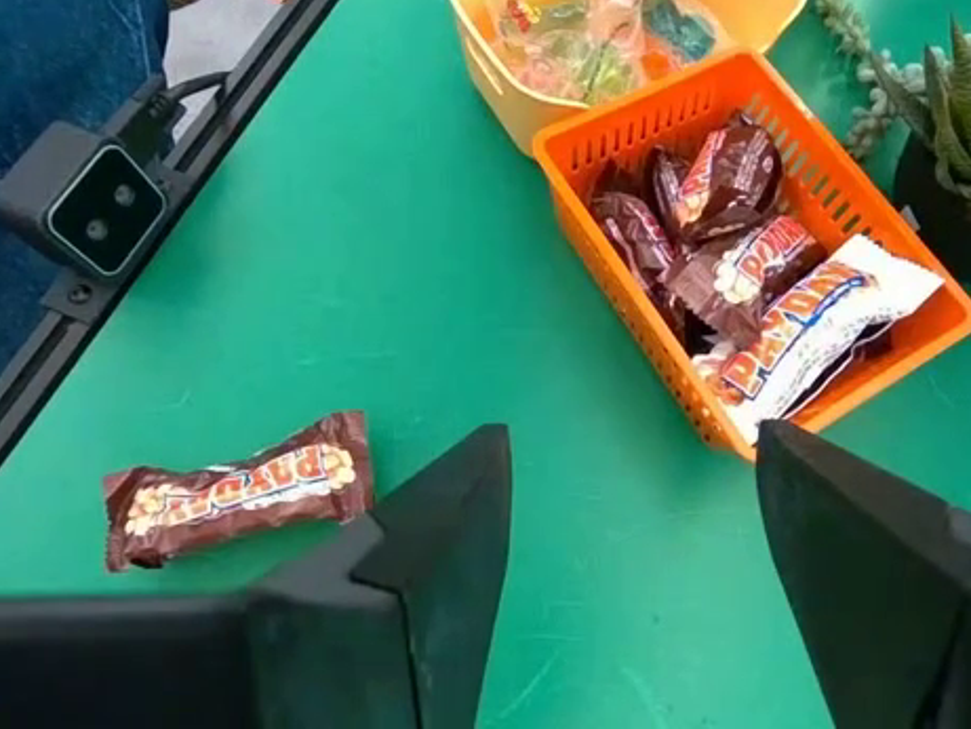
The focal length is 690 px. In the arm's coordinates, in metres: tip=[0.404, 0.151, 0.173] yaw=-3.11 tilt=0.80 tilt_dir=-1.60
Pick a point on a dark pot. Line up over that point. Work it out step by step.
Dark pot: pixel (963, 228)
Spot straight below the gripper: (567, 582)
Gap right in the image ≈ 0.163 m
Gap up in the image ≈ 0.136 m
Image right, in the arm's axes = (cos(yaw), sin(yaw)) = (cos(-3.11), sin(-3.11)) = (-1.000, -0.032)
Image up, in the arm's axes = (-sin(yaw), cos(yaw)) = (0.032, -1.000)
Move = gap right × image right + gap up × image up = 0.163 × (-1.000, -0.032) + 0.136 × (0.032, -1.000) = (-0.159, -0.141) m
New position = tip + move = (0.404, 0.151) + (-0.159, -0.141) = (0.245, 0.010) m
Distance to move = √((-0.159)² + (-0.141)²) = 0.213 m
Lined up to begin with (within 0.02 m)? 0.213 ≥ 0.02, so no
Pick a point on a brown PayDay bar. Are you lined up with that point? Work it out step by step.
Brown PayDay bar: pixel (236, 487)
Spot straight below the gripper: (567, 582)
Gap right in the image ≈ -0.119 m
Gap up in the image ≈ 0.028 m
Image right, in the arm's axes = (cos(yaw), sin(yaw)) = (cos(-3.11), sin(-3.11)) = (-1.000, -0.032)
Image up, in the arm's axes = (-sin(yaw), cos(yaw)) = (0.032, -1.000)
Move = gap right × image right + gap up × image up = -0.119 × (-1.000, -0.032) + 0.028 × (0.032, -1.000) = (0.120, -0.024) m
New position = tip + move = (0.404, 0.151) + (0.120, -0.024) = (0.524, 0.127) m
Distance to move = √(0.120² + (-0.024)²) = 0.122 m
Lined up (within 0.02 m)? 0.122 ≥ 0.02, so no
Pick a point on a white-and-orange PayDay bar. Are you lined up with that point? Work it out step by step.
White-and-orange PayDay bar: pixel (818, 317)
Spot straight below the gripper: (567, 582)
Gap right in the image ≈ 0.091 m
Gap up in the image ≈ 0.089 m
Image right, in the arm's axes = (cos(yaw), sin(yaw)) = (cos(-3.11), sin(-3.11)) = (-1.000, -0.032)
Image up, in the arm's axes = (-sin(yaw), cos(yaw)) = (0.032, -1.000)
Move = gap right × image right + gap up × image up = 0.091 × (-1.000, -0.032) + 0.089 × (0.032, -1.000) = (-0.088, -0.092) m
New position = tip + move = (0.404, 0.151) + (-0.088, -0.092) = (0.316, 0.059) m
Distance to move = √((-0.088)² + (-0.092)²) = 0.127 m
Lined up (within 0.02 m)? 0.127 ≥ 0.02, so no
